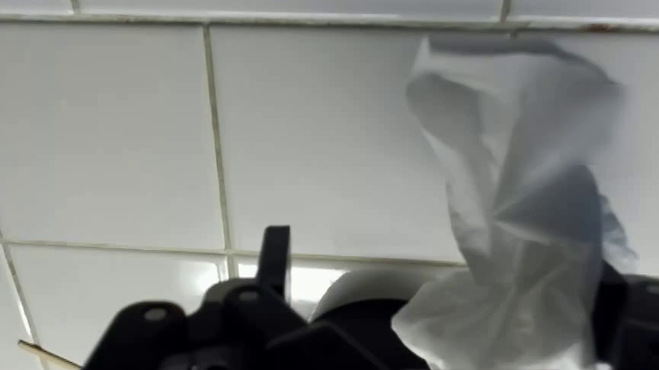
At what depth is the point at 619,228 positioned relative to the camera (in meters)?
0.228

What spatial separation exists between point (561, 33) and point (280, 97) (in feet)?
0.339

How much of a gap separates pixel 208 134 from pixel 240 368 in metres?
0.130

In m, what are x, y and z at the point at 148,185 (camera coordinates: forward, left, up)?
(0.241, 0.079, 0.000)

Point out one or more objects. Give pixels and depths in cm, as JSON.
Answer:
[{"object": "thin stick", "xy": [52, 355], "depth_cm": 29.9}, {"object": "wad", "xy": [513, 217], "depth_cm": 18.7}, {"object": "counter", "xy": [113, 133], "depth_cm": 23.0}]

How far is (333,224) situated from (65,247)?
12.9 cm

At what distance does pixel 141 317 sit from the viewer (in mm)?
109

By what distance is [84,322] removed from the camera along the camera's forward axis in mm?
285

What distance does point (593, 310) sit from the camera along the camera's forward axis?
13.6cm

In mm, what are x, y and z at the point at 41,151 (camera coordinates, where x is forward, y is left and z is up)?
(238, 124, 15)

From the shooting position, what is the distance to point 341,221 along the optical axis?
9.49 inches

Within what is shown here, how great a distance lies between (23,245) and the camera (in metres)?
0.264

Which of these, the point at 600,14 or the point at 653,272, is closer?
the point at 600,14

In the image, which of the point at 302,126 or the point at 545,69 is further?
the point at 302,126

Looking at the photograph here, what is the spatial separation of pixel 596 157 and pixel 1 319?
0.971 feet

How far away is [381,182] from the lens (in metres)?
0.230

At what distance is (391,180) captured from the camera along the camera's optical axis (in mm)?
230
